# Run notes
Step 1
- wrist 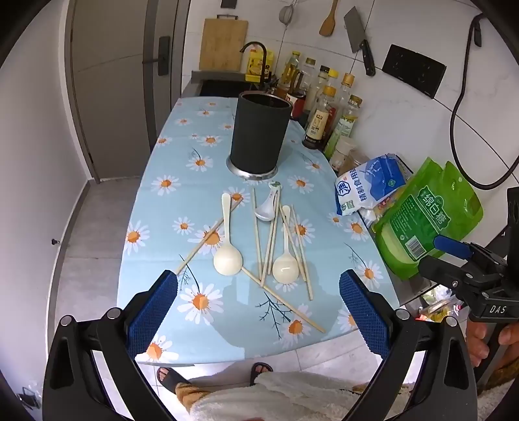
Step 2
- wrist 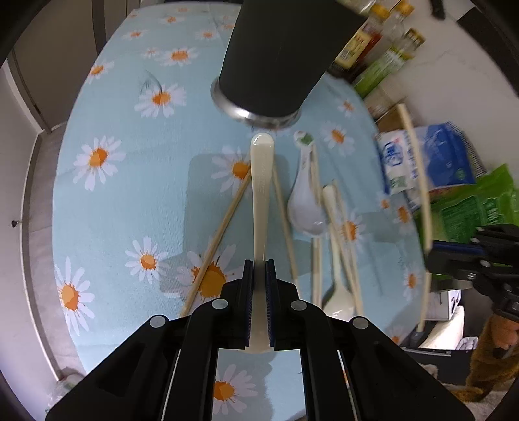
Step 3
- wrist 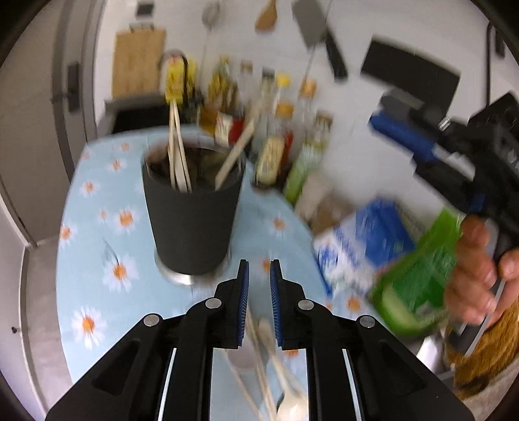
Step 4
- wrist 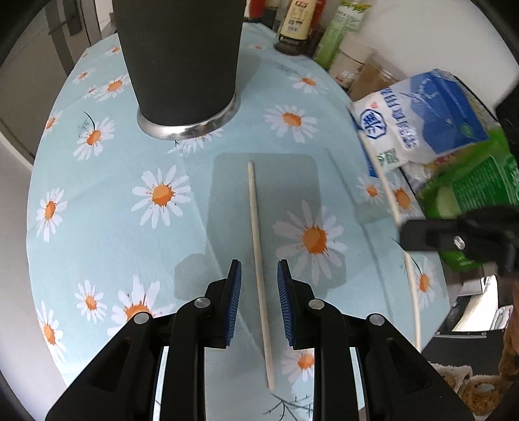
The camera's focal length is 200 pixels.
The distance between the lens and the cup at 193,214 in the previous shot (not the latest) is 172 millimetres.
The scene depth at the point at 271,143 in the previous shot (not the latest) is 371 millimetres.
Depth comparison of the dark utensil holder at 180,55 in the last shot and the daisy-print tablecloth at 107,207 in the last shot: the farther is the daisy-print tablecloth.
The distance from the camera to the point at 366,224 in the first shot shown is 404 millimetres.
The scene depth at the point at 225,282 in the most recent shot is 98 millimetres.
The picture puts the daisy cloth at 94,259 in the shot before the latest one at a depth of 230 millimetres.
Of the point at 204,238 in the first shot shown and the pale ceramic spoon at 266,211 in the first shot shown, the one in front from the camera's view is the point at 204,238 in the first shot shown.
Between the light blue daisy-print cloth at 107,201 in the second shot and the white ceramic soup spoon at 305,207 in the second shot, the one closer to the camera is the light blue daisy-print cloth.
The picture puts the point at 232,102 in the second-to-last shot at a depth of 484 millimetres.
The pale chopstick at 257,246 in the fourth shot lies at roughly 154 millimetres from the camera.
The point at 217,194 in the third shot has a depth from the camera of 168 millimetres.
